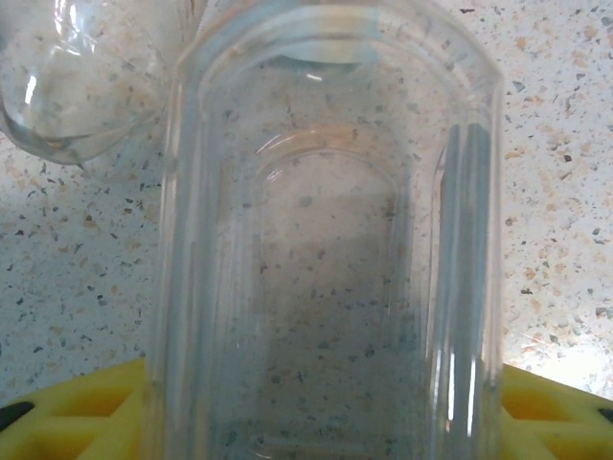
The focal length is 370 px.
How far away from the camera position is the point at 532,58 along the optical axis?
0.110 m

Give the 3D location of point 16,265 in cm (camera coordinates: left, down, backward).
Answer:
(9.0, 1.1, -11.5)

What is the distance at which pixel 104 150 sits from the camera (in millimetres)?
117

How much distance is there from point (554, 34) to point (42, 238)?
168 mm

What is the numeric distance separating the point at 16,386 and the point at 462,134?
15.1 cm

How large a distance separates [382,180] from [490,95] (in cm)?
4.1

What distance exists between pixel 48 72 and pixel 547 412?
6.40 inches

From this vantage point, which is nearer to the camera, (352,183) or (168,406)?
(168,406)

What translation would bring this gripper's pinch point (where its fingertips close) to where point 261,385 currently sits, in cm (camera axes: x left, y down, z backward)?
(1.4, 0.9, -1.1)

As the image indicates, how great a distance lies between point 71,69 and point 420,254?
126mm

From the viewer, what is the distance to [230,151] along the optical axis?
4.48 inches

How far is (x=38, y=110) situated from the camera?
0.121 metres

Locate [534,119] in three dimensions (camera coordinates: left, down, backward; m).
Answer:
(-0.067, -0.032, -0.107)

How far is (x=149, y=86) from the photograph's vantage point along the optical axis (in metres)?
0.119

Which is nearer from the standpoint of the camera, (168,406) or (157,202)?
(168,406)

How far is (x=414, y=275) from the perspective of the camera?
0.342ft

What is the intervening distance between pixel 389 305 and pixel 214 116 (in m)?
0.077

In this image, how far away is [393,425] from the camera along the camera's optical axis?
0.328ft

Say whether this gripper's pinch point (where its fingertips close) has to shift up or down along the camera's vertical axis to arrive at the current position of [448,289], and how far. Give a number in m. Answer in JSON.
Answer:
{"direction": "up", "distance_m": 0.018}

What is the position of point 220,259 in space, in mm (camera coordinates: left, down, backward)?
(25, 9, -110)

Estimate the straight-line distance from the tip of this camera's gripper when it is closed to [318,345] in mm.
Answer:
11

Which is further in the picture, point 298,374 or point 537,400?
point 298,374

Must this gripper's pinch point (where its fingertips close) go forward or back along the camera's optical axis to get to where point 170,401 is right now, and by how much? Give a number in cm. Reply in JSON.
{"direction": "back", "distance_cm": 2.4}

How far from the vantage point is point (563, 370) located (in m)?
0.098

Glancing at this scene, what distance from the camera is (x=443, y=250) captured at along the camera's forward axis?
0.104 metres
